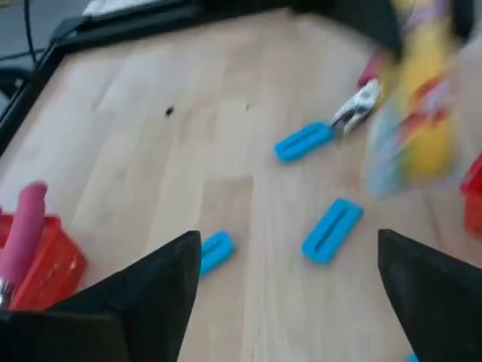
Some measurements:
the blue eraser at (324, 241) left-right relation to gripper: Right
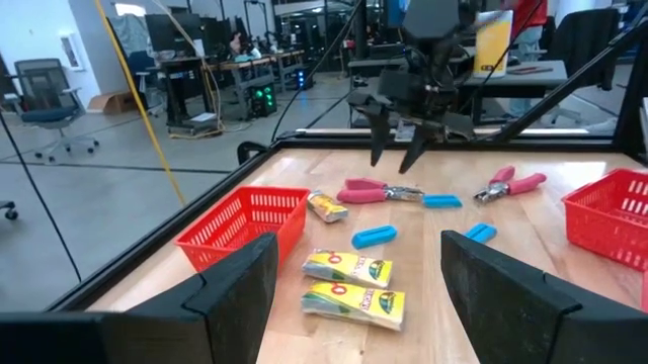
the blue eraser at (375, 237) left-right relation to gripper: Right
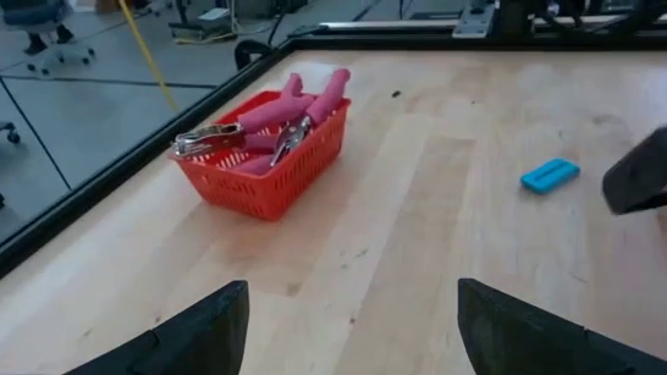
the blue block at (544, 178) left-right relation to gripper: Right
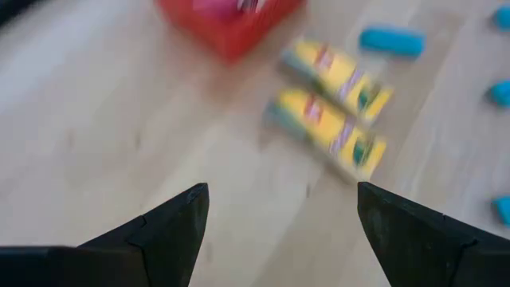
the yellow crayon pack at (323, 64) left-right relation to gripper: Right
